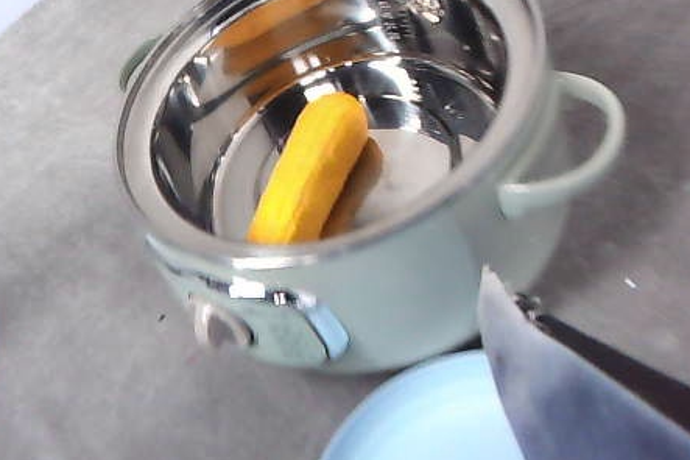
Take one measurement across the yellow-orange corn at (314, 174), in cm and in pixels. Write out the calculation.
Real size ≈ 4.4 cm
Edge pixels: (279, 157), (343, 189)
Apparent size = √((343 - 279)² + (189 - 157)²) = 72 px
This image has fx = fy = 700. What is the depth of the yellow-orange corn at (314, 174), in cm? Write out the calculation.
Depth = focal length · real size / apparent size = 700 · 4.4 / 72 = 42.8 cm
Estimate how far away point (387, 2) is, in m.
0.432
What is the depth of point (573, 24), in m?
0.509
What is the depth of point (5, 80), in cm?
77.2
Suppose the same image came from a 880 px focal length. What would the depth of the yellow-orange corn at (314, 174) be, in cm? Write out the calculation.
Depth = focal length · real size / apparent size = 880 · 4.4 / 72 = 53.8 cm
